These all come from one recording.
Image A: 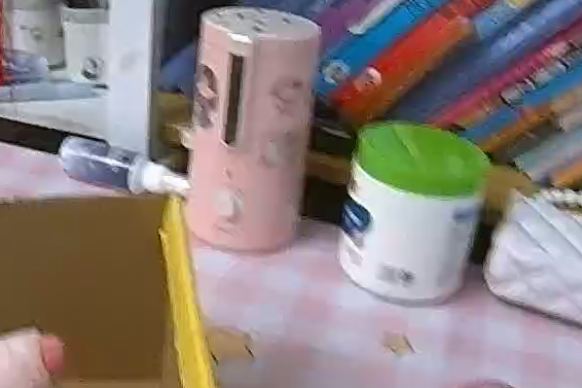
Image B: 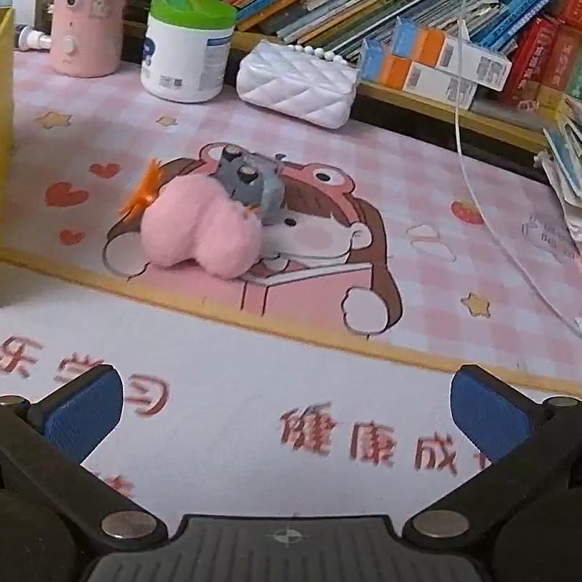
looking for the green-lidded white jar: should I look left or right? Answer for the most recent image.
left
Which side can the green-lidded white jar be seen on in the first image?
right
